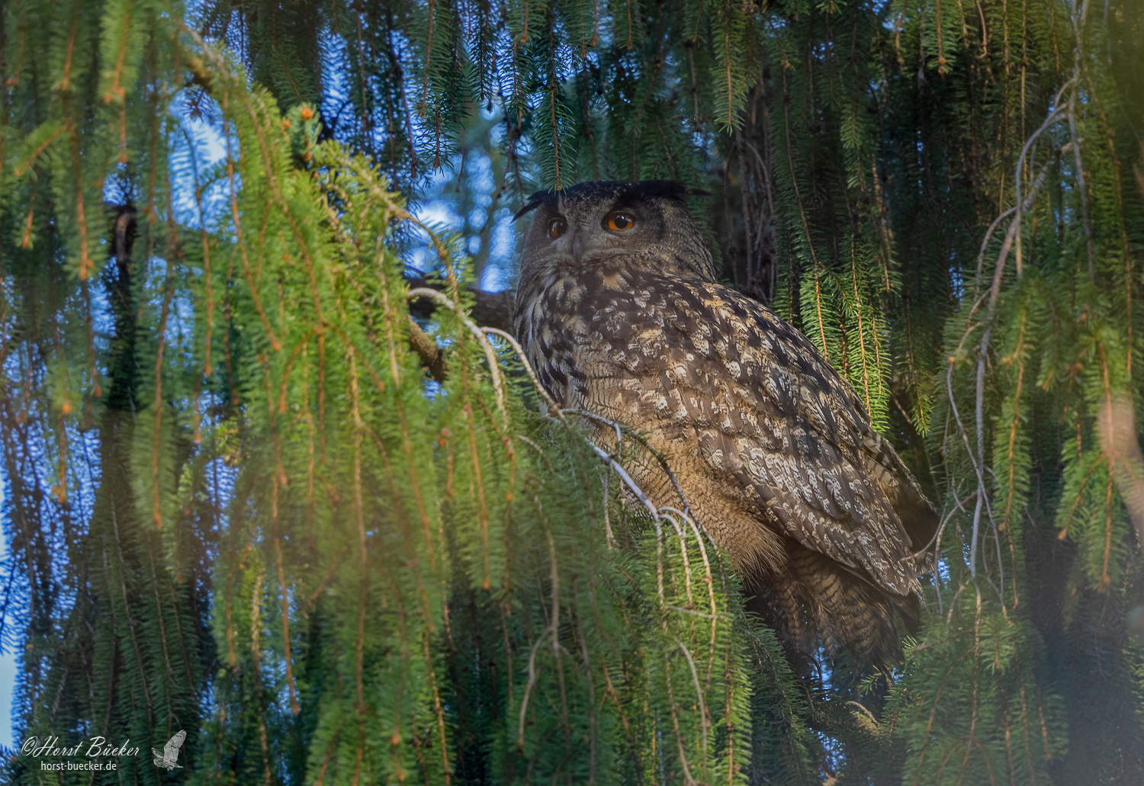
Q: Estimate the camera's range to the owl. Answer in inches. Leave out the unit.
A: 46.2
